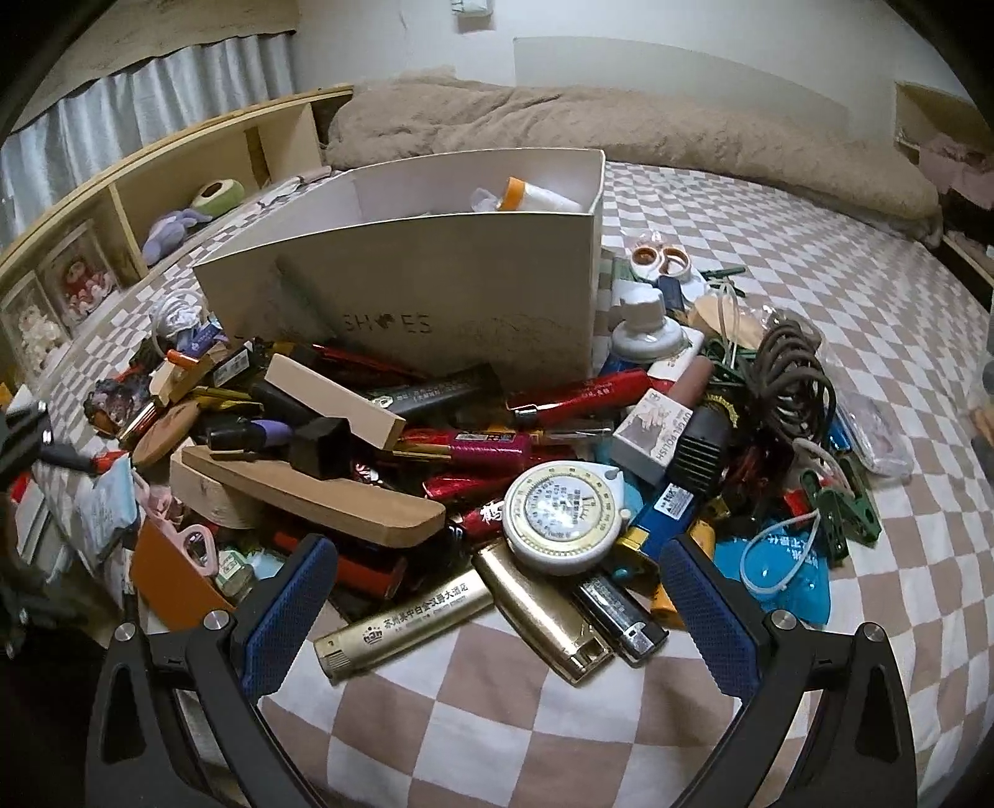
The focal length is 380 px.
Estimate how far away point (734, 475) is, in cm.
16.1
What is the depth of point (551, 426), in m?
0.198
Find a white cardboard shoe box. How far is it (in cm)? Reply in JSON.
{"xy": [435, 299], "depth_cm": 20.0}
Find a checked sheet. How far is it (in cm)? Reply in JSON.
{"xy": [498, 714], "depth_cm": 11.7}
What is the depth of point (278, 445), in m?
0.190
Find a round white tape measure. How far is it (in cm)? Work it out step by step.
Pixel: (563, 516)
Endpoints: (501, 518), (628, 518)
Span in pixels = 628 − 501 = 127 px
Physical span ≈ 5.4 cm
Depth = focal length × physical span / span in pixels = 380 × 5.4 / 127 = 16.2 cm
